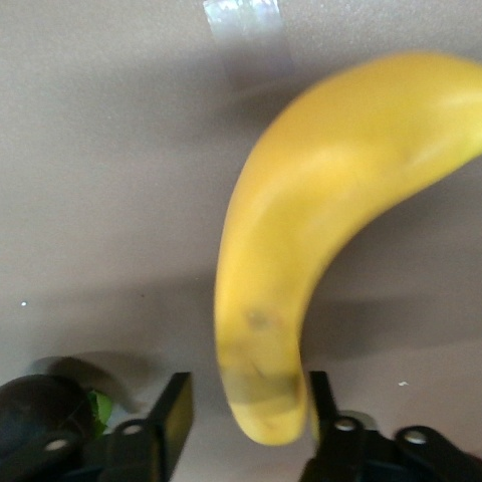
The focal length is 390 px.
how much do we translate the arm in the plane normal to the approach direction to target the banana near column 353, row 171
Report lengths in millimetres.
31 mm to the right, then 87 mm up.
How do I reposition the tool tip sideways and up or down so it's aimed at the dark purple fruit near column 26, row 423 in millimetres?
100 mm to the left, then 17 mm down.
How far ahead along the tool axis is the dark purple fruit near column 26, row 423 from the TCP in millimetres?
5 mm.
